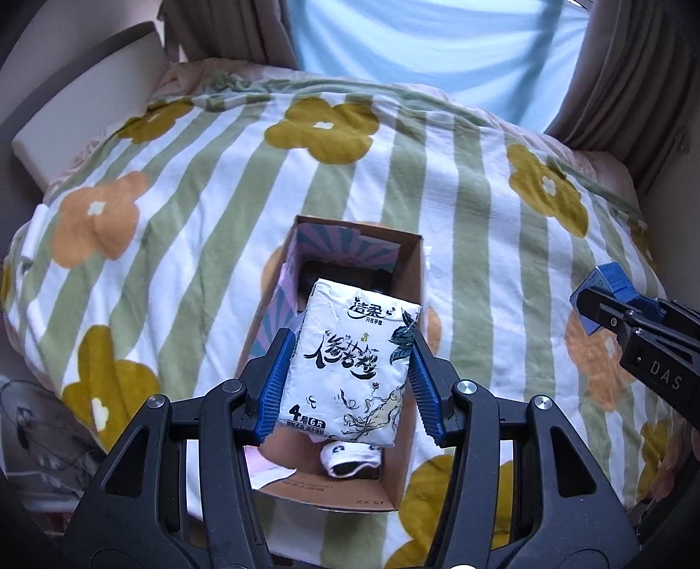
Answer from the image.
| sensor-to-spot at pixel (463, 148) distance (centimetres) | 55.3 |
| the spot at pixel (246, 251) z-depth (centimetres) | 39.9 |
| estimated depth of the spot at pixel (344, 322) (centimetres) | 10.1 |
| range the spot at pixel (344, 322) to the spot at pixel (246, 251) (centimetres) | 34.1 |
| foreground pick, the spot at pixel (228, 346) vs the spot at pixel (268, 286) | spot at pixel (268, 286) |
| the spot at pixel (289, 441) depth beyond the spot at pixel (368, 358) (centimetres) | 17.4 |
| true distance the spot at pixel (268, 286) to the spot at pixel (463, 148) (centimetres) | 54.1 |
